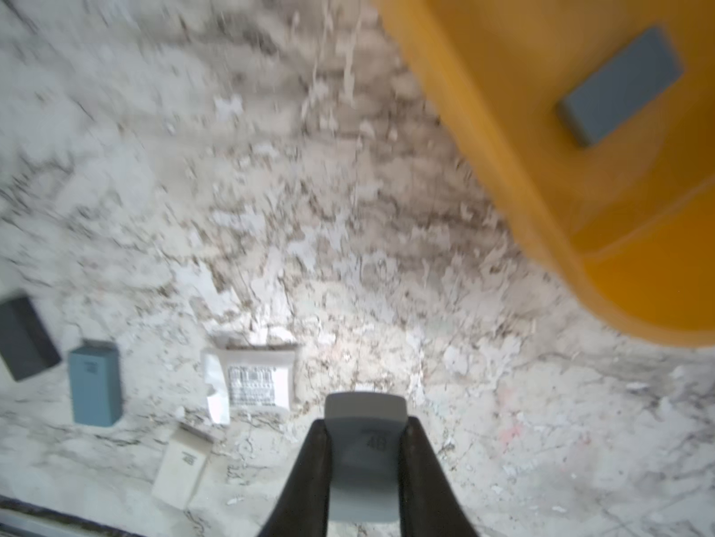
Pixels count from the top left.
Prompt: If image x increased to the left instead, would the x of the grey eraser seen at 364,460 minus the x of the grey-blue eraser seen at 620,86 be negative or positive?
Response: positive

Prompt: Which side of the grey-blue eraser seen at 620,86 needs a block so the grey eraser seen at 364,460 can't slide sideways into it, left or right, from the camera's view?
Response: left

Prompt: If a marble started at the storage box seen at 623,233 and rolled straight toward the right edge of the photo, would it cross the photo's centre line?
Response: no

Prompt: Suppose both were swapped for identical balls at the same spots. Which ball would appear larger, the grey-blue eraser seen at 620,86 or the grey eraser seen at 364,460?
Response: the grey eraser

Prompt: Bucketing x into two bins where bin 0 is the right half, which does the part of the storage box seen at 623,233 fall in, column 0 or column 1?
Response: column 0

